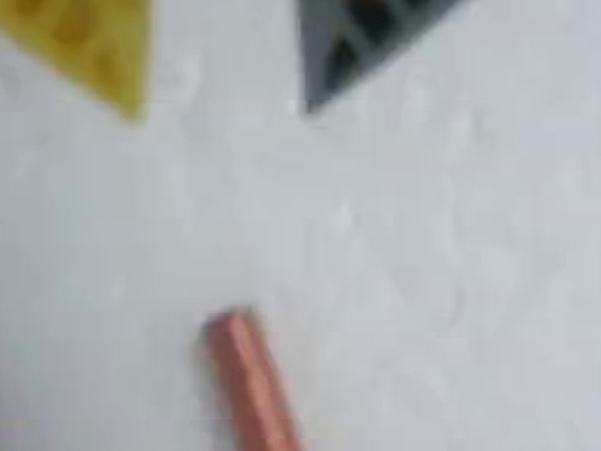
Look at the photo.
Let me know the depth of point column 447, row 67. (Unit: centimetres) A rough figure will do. About 24 centimetres
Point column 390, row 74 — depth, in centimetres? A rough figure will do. About 23 centimetres
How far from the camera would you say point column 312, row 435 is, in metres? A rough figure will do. About 0.22 metres
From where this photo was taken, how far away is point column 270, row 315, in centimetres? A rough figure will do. About 22 centimetres
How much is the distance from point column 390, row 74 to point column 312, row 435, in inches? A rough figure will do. About 4 inches
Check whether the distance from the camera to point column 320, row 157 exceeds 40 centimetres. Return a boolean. False
